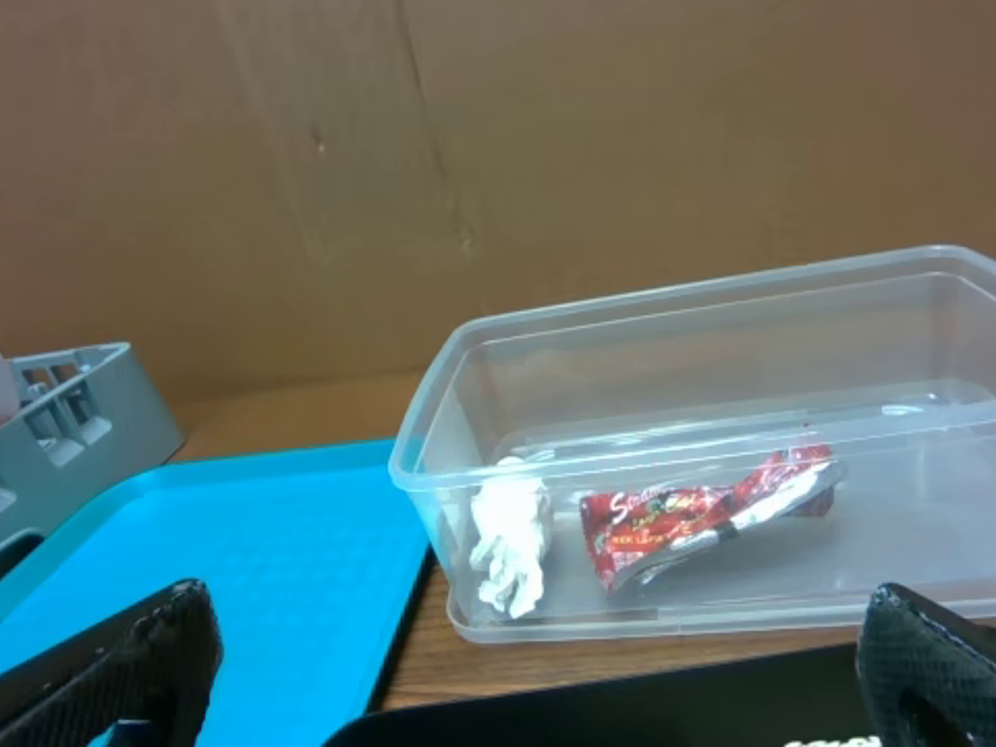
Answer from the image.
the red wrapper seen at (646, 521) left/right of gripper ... Right.
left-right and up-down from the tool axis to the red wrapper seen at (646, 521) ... 5 cm right; 12 cm down.
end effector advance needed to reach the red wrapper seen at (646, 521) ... 17 cm.
